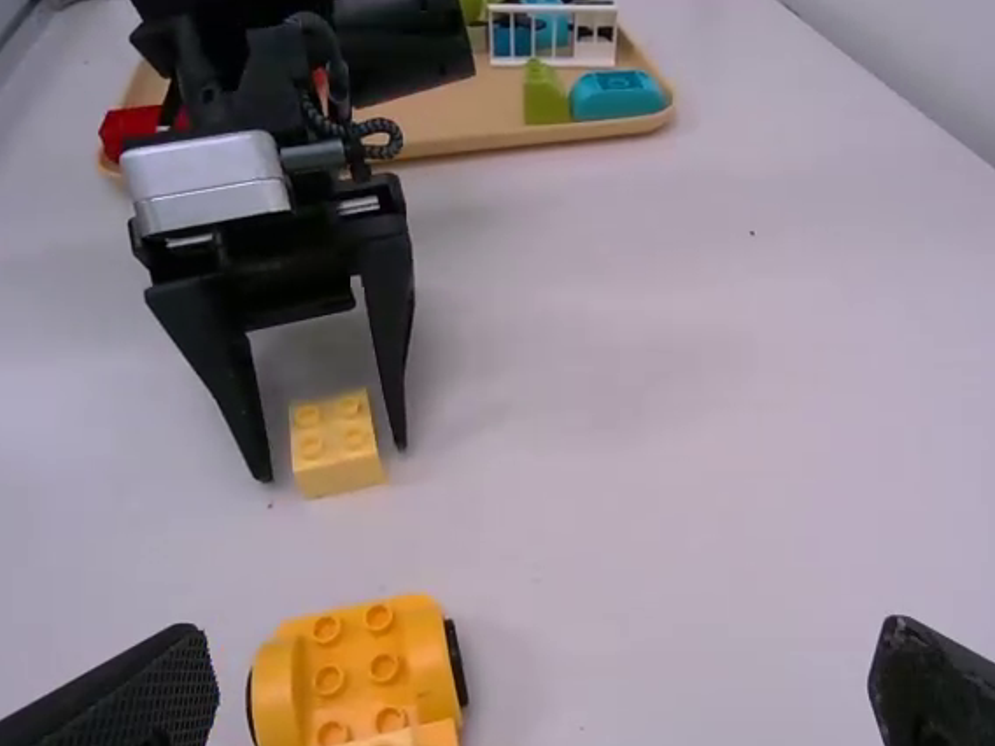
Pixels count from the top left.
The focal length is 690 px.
Wiping the photo from its right edge toward its left edge, which gets reached sooner, the green block at column 545, row 100 or the yellow block at column 335, row 459?
Answer:
the green block
Of the yellow block at column 335, row 459 and the green block at column 545, row 100, is the green block at column 545, row 100 the one that isn't nearer the camera?
Answer:
yes
Coming at the yellow block at column 335, row 459 from the same side as the green block at column 545, row 100: is that the right or left in the camera image?
Answer:
right
